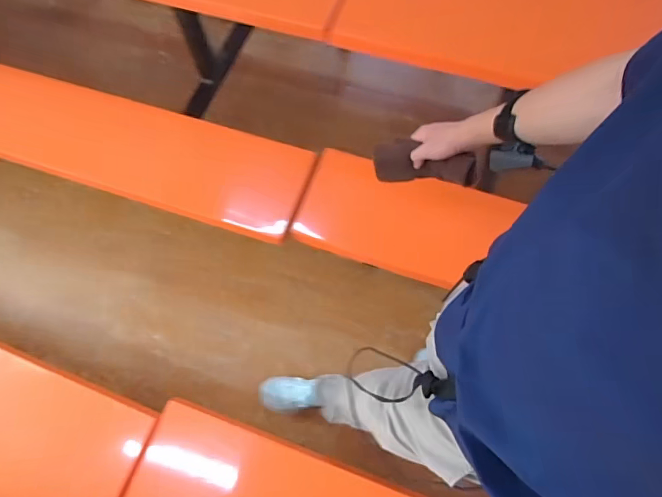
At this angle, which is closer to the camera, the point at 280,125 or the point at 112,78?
the point at 280,125

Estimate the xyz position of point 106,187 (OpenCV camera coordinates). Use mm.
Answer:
(-668, -182, 1222)

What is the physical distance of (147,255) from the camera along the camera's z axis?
64.64 inches

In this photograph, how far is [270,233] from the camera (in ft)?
3.947

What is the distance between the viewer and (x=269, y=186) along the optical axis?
1210 mm

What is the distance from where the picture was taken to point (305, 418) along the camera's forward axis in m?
1.385

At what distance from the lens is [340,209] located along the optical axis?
119.5 cm

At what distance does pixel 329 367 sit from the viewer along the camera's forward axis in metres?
1.441

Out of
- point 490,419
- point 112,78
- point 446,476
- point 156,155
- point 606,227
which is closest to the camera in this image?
point 606,227

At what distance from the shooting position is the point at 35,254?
1706mm

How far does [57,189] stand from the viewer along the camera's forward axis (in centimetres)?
179.1

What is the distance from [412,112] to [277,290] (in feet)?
3.287

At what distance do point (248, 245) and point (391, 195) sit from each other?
70.2 cm

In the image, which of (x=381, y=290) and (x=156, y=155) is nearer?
(x=156, y=155)

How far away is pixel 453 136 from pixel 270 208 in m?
0.657

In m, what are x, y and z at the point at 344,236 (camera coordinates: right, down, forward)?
(0.038, -0.034, 1.175)

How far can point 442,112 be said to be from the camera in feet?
6.020

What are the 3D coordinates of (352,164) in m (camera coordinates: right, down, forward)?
(0.063, -0.249, 1.223)

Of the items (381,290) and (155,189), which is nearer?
(155,189)

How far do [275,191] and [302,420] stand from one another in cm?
76.7

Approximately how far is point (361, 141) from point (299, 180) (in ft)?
2.438

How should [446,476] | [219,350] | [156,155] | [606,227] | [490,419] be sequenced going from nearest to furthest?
1. [606,227]
2. [490,419]
3. [446,476]
4. [156,155]
5. [219,350]

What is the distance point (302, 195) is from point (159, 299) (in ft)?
2.486
